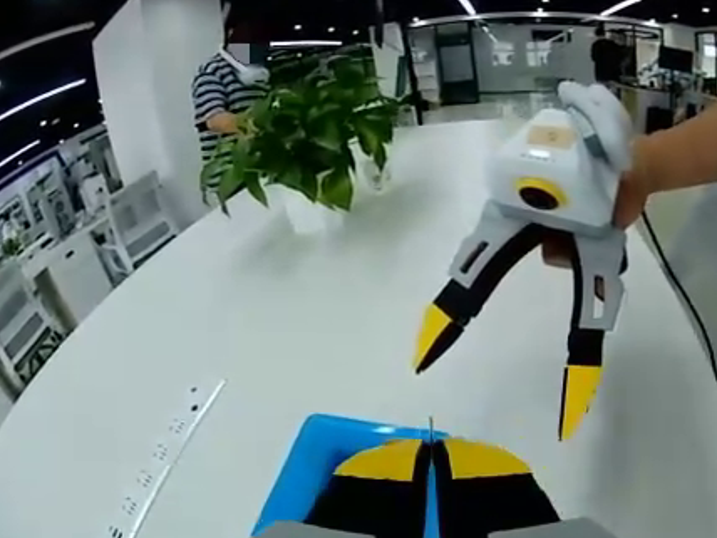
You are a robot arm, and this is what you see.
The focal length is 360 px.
Operator: How much is the distance from the container seen at (302, 468) to point (384, 377)?
(A) 43.5 centimeters (B) 8.2 centimeters (C) 24.9 centimeters (D) 14.3 centimeters
Robot: D
Operator: What depth would a depth sensor at the camera report for the container seen at (302, 468)?
(A) 16.4 centimeters (B) 25.3 centimeters
Robot: B
Operator: Which is farther from the spot the photo was taken from, point (384, 377) or point (624, 495)?
(A) point (384, 377) (B) point (624, 495)
Robot: A
Operator: I'd like the distance from the camera to point (193, 44).
(A) 507.0 centimeters (B) 258.7 centimeters
Robot: B
Operator: How far into the scene is point (568, 5), counting from the camera?
(A) 182.9 centimeters (B) 375.7 centimeters
Robot: B
Operator: I want the one farther from the camera, point (280, 250) or point (568, 223).
(A) point (280, 250) (B) point (568, 223)
Robot: A
Operator: I need the actual distance from point (568, 223) to point (280, 250), not the on-screen one.
(A) 91.5 centimeters (B) 60.4 centimeters
Robot: B
